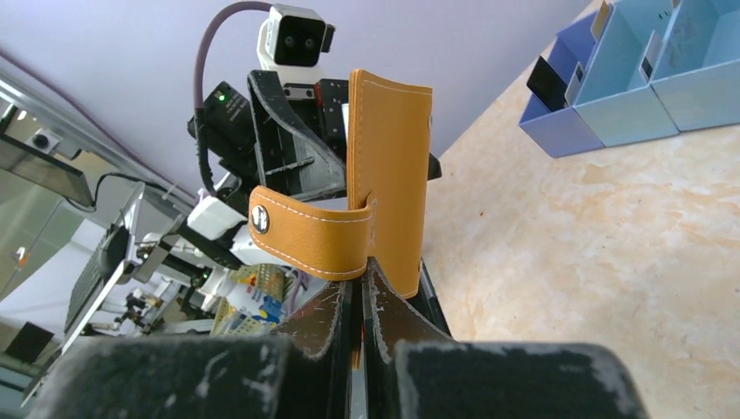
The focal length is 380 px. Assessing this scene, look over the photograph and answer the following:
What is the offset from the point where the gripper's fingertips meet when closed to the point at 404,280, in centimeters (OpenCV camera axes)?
(1.9, 0.9, 1.6)

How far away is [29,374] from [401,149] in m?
4.200

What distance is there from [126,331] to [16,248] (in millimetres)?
1114

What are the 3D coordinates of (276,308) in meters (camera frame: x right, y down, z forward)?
(-0.211, 0.216, 0.844)

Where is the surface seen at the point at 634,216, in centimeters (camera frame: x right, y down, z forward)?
(25.3, 0.5, 35.7)

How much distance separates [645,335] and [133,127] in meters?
0.820

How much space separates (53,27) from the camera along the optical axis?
2.012 feet

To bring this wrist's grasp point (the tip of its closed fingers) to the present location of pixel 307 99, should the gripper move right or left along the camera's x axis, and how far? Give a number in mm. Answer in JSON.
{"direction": "left", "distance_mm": 48}

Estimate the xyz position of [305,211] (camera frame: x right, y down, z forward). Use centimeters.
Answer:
(-1.8, 0.0, 10.6)

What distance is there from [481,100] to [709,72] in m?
0.468

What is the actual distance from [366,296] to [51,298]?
12.627 ft

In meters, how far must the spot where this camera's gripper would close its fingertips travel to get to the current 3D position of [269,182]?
0.149

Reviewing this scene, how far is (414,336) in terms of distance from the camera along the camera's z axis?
76 millimetres

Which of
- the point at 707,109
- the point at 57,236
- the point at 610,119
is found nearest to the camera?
the point at 707,109

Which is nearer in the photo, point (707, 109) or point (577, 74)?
point (707, 109)

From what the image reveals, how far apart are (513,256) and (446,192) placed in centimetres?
22.5

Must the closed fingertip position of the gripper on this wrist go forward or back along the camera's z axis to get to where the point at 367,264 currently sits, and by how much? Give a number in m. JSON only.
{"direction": "back", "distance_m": 0.020}

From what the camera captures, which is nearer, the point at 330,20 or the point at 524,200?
the point at 524,200

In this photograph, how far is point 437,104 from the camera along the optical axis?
2.463ft

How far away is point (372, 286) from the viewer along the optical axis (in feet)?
0.356

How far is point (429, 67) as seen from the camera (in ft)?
2.348

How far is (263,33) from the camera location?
30.8cm

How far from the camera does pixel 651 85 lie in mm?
336

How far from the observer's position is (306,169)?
0.841 feet

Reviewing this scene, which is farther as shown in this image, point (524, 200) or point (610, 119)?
point (524, 200)

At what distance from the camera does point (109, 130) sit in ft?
2.311

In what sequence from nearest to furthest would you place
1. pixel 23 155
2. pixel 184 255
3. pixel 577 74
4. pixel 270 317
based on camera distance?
1. pixel 577 74
2. pixel 23 155
3. pixel 270 317
4. pixel 184 255
